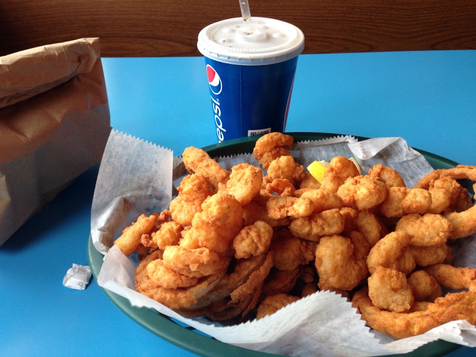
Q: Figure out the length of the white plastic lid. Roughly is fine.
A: Approximately 9cm
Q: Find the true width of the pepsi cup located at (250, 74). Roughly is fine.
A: Approximately 8cm
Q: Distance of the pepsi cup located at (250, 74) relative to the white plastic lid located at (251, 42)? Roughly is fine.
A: Approximately 3cm
